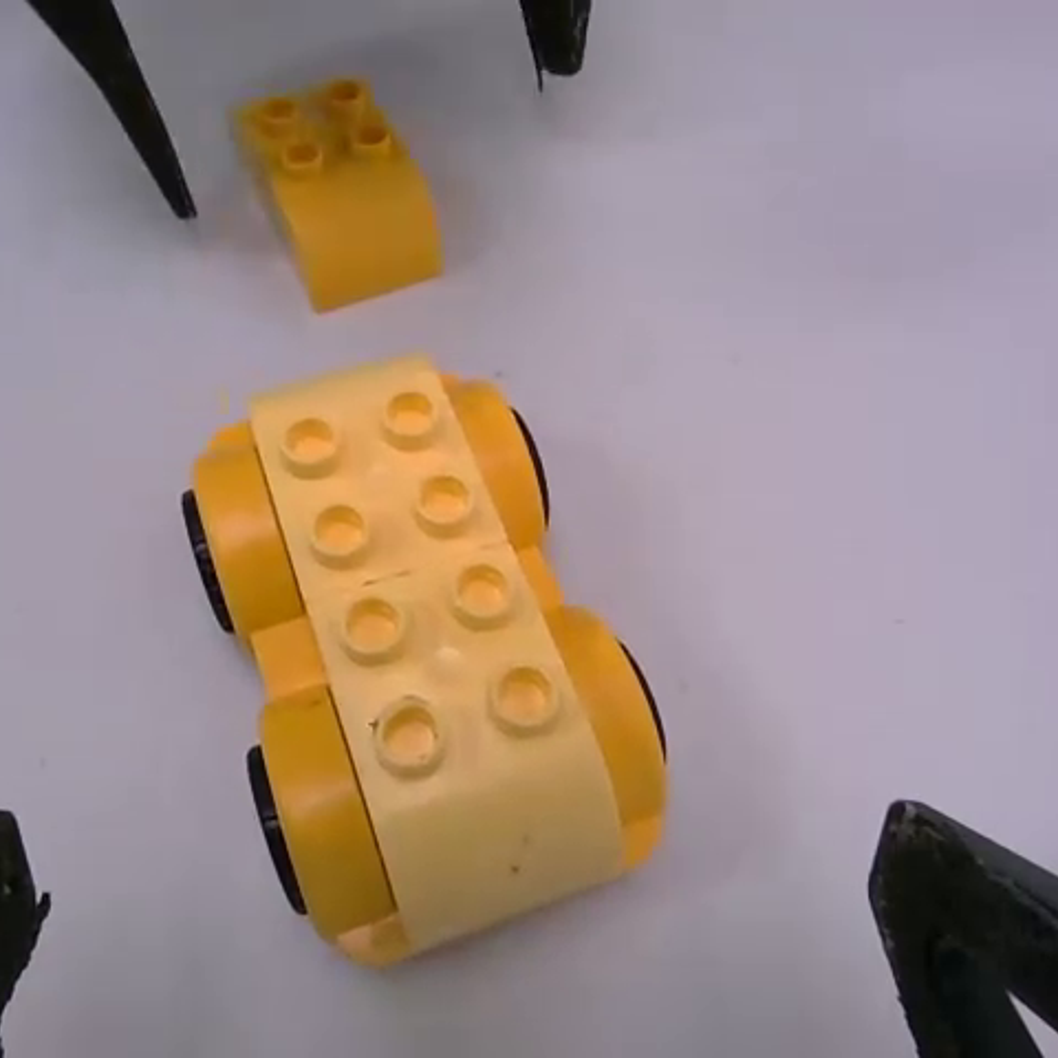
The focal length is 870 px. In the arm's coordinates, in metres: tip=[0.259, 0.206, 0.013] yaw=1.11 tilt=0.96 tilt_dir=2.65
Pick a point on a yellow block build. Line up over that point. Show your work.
Yellow block build: pixel (457, 761)
Spot straight below the gripper: (448, 878)
Error right in the picture: about 0.000 m
Error up in the picture: about 0.015 m
Picture right, in the arm's axes = (cos(yaw), sin(yaw)) = (cos(1.11), sin(1.11)) = (0.445, 0.896)
Picture up, in the arm's axes = (-sin(yaw), cos(yaw)) = (-0.896, 0.445)
Move = error right * picture right + error up * picture up = 0.000 * (0.445, 0.896) + 0.015 * (-0.896, 0.445) = (-0.013, 0.007) m
Goal = tip + move = (0.259, 0.206) + (-0.013, 0.007) = (0.246, 0.213) m
Distance to move = sqrt((-0.013)^2 + 0.007^2) = 0.015 m
Already lined up (within 0.02 m)? 0.015 < 0.02, so yes
